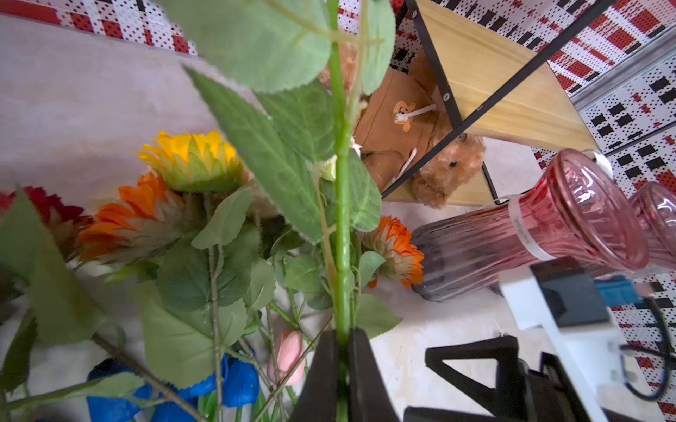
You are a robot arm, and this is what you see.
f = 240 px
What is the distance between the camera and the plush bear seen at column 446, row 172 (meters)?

0.351

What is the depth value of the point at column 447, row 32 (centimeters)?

29.9

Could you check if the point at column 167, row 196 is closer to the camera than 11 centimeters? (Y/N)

N

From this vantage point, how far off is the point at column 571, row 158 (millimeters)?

205

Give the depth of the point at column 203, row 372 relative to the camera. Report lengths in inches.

7.3

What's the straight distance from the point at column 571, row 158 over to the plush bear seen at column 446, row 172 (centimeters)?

15.3

